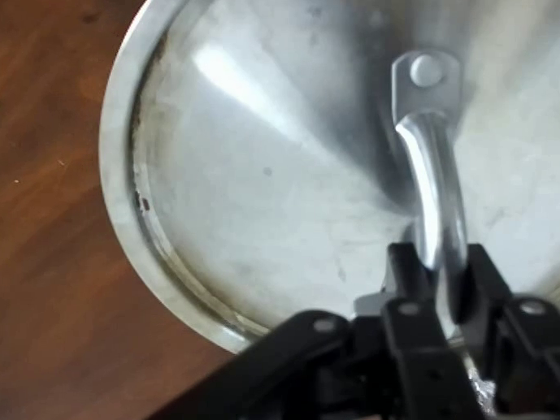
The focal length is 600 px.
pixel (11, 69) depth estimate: 31.8 cm
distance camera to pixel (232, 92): 17.2 cm
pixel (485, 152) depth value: 17.2 cm
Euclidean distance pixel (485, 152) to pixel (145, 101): 10.0 cm
